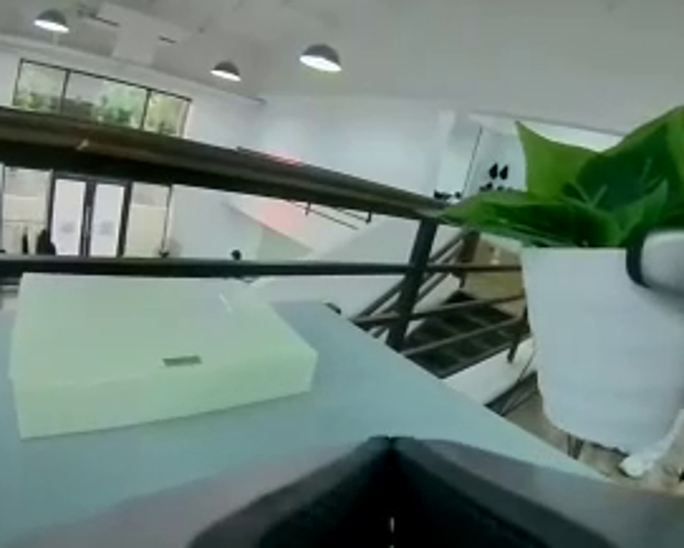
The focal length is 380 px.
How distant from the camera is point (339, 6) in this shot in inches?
182.70

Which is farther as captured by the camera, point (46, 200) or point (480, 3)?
point (46, 200)

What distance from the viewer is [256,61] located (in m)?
6.411

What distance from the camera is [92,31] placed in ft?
16.046

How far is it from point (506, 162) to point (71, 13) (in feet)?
23.402

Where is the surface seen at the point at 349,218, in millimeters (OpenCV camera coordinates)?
(106, -836, 5668)

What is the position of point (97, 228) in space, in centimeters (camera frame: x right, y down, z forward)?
(-465.2, -81.2, 662.6)

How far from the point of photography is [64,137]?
47.9 cm

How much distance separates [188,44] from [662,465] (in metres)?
7.790

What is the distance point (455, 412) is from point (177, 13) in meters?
6.995

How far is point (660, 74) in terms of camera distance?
99.00 inches

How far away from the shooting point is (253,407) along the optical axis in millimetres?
412

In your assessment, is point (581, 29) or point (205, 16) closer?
point (581, 29)

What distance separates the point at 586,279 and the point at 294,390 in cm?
37.5

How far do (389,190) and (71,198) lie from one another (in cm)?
730.9

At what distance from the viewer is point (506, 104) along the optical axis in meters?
3.670

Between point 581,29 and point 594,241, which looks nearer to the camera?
point 594,241

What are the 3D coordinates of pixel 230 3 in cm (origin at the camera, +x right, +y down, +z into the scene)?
(-179.5, -411.6, 500.5)

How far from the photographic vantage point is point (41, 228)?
598.4 centimetres

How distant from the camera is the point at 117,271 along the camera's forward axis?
0.626 meters

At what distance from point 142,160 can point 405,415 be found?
55.1cm

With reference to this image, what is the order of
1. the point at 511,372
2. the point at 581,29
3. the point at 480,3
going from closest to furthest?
the point at 511,372
the point at 581,29
the point at 480,3

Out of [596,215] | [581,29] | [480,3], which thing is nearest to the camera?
[596,215]
